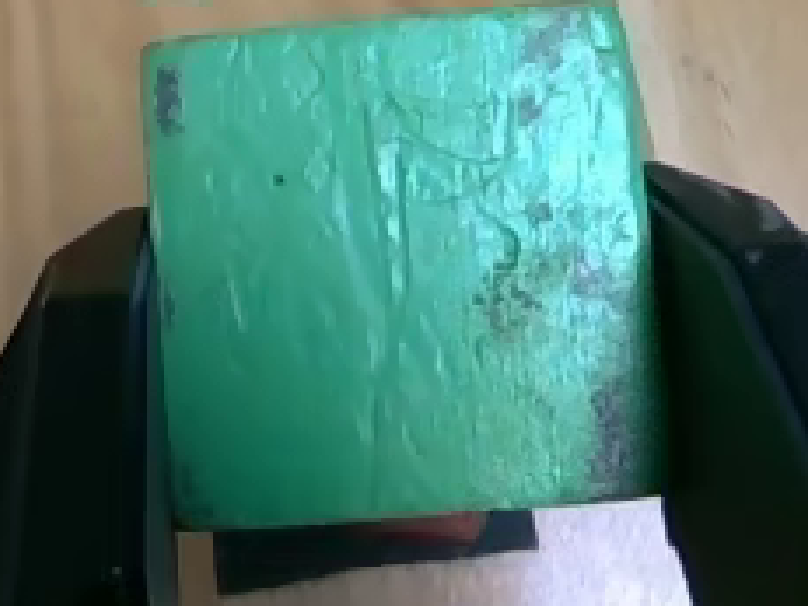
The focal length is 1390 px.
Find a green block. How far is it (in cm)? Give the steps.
Position in the image: (397, 201)
Edges: (382, 22), (422, 514)
Apparent span = sqrt((422 - 382)**2 + (514 - 22)**2) = 494 px
Real span ~ 3.9 cm
Distance = focal length * real span / apparent span = 1390 * 3.9 / 494 = 11.0 cm
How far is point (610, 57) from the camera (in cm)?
11.2
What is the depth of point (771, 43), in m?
0.233
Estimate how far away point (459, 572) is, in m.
0.208
